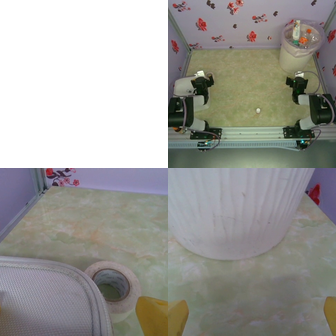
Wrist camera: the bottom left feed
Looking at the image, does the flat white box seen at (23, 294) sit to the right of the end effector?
no
